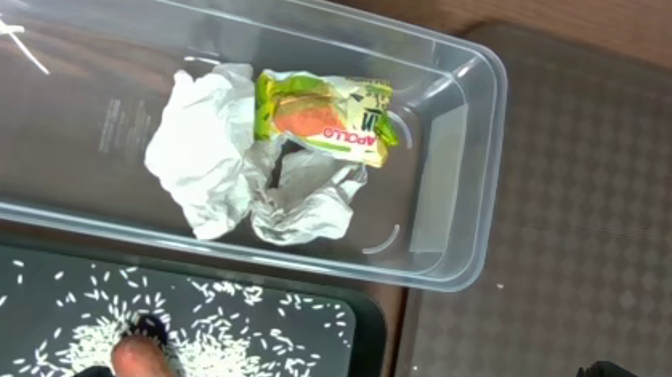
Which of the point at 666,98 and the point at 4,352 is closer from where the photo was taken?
the point at 4,352

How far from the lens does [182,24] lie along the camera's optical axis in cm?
30.8

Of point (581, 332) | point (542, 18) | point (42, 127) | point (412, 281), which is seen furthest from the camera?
point (542, 18)

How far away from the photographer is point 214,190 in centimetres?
30.1

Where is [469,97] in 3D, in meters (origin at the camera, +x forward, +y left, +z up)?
(0.302, -0.077, 0.053)

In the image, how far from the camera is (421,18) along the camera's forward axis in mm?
384

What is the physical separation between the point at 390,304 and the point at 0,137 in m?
0.266

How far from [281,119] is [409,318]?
0.516 feet

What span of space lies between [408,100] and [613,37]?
195 mm

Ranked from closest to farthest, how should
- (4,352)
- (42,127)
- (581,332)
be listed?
(4,352), (42,127), (581,332)

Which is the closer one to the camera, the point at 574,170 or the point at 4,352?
the point at 4,352

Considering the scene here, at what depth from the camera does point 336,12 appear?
0.268 meters

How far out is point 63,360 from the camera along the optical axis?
12.09 inches

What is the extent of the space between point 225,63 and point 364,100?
10.0 cm

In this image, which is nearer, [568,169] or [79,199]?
[79,199]

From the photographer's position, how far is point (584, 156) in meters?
0.392

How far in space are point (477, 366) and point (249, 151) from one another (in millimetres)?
213

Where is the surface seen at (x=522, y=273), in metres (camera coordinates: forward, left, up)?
(0.371, -0.134, -0.061)

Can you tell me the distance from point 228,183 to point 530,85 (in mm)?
237

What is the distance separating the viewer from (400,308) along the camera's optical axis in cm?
35.1

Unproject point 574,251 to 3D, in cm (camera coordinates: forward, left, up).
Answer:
(38.1, -17.7, -4.7)

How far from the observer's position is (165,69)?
34.4 cm

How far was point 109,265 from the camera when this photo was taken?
31.9 cm
